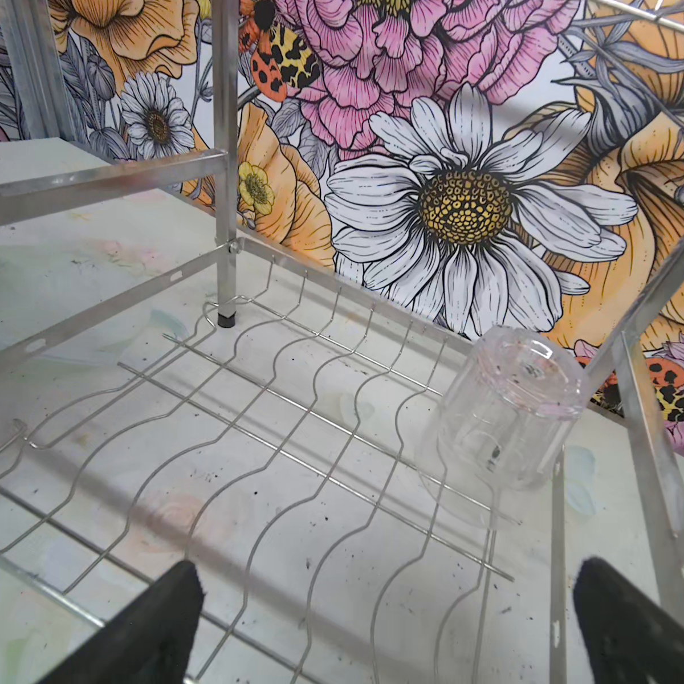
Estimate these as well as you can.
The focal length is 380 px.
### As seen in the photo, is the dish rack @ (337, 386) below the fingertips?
nope

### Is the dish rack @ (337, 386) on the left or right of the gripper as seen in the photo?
left

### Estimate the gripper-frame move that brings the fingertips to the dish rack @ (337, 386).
1.8 inches left, 3.7 inches down, 9.8 inches forward

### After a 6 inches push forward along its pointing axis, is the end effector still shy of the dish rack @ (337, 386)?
yep

